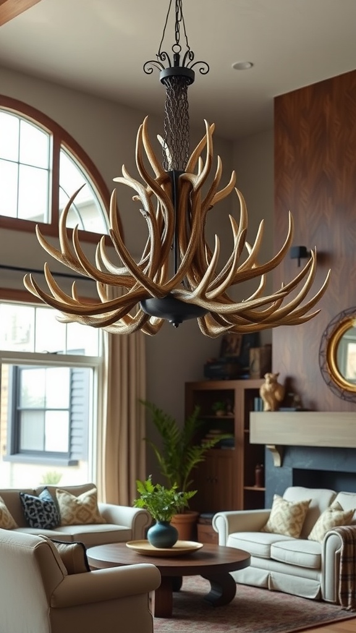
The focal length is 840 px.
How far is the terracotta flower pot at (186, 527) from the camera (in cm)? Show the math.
Endpoints: (185, 512), (185, 540)
True span: about 29.5 cm
Apparent span = 540 - 512 = 28 px
Distance from the camera = focal length * true span / apparent span = 840 * 29.5 / 28 = 885.0 cm
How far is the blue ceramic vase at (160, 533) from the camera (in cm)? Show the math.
Endpoints: (146, 535), (178, 535)
True span: about 23.5 cm
Apparent span = 178 - 146 = 32 px
Distance from the camera = focal length * true span / apparent span = 840 * 23.5 / 32 = 616.9 cm
